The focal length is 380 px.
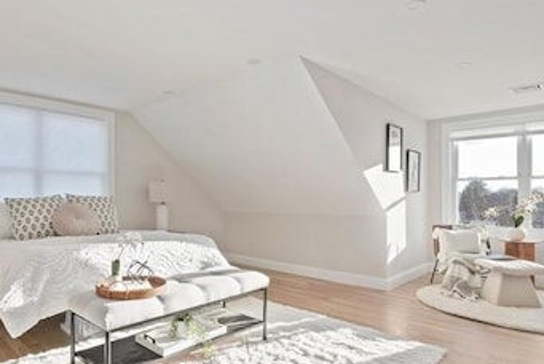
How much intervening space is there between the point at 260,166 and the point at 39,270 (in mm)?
3057

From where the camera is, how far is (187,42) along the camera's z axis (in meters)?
2.97

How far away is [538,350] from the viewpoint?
117 inches

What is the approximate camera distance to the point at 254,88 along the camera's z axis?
12.7ft

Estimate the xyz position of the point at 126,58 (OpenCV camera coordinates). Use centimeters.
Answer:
(-129, -106, 319)

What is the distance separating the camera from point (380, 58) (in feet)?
11.4

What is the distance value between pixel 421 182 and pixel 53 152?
16.2ft

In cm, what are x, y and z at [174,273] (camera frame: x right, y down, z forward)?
(-79, 74, 289)

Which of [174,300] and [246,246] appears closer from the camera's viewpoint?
[174,300]

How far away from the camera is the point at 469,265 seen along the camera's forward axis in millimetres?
4331

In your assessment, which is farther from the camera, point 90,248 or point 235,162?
point 235,162

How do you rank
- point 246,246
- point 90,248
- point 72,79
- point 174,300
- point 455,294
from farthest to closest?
point 246,246, point 455,294, point 72,79, point 90,248, point 174,300

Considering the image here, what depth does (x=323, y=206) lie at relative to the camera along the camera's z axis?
16.8 feet

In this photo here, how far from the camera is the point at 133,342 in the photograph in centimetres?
222

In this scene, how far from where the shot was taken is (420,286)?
4.82 metres

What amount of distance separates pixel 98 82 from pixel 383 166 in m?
3.31

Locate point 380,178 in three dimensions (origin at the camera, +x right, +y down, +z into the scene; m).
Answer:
(1.19, -0.02, 4.63)

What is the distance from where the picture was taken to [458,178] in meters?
5.86

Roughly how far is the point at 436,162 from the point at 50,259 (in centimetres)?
529

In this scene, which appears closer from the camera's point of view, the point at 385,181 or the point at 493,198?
the point at 385,181

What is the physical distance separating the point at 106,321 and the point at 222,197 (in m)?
4.25

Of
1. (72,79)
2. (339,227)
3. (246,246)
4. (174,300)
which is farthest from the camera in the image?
(246,246)

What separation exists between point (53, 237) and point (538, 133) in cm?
587
